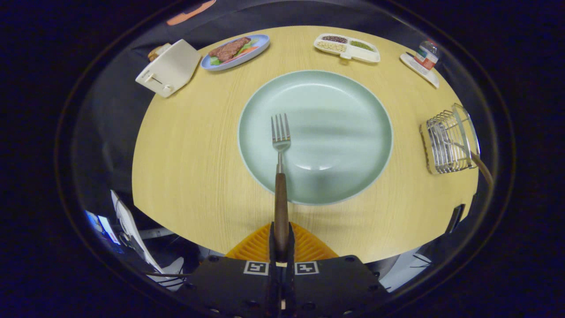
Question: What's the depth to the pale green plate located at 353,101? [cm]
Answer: 17.2 centimeters.

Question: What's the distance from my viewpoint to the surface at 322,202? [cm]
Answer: 14.6 centimeters.

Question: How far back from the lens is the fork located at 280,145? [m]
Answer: 0.176 meters.

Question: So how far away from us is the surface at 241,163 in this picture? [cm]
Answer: 19.2 centimeters.

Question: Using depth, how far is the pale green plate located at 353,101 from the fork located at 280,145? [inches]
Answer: 5.1 inches.

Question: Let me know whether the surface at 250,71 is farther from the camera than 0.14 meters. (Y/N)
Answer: Y.

